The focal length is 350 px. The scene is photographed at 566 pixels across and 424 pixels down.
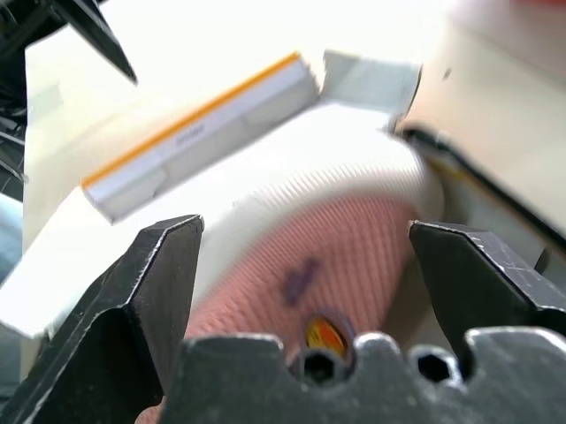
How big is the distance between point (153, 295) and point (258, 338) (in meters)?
0.022

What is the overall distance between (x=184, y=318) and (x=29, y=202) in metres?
0.311

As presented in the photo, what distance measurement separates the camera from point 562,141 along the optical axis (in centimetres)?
17.6

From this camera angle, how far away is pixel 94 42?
191mm

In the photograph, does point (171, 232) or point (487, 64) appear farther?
point (487, 64)

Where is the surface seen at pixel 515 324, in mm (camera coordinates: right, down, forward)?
(41, 20, 60)

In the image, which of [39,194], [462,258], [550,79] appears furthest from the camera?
[39,194]

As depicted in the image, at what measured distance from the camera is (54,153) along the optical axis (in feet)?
1.121

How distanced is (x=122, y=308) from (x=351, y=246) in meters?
0.102

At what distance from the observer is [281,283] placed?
0.141m

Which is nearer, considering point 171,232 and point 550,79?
point 171,232

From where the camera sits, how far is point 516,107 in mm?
194

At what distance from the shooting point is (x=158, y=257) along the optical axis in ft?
0.224

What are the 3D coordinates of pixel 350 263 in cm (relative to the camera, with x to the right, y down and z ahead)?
(2.9, 2.1, 14.2)

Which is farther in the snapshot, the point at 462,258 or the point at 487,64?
the point at 487,64

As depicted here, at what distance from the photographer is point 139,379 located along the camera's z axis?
0.202ft

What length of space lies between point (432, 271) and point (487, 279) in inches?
0.85

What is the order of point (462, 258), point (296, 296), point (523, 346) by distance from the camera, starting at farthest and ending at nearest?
point (296, 296) → point (462, 258) → point (523, 346)

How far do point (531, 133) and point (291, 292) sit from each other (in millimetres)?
155

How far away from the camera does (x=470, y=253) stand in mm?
71

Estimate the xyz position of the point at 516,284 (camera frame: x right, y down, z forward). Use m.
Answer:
(0.042, 0.013, 0.061)

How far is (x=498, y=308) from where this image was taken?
0.063 m
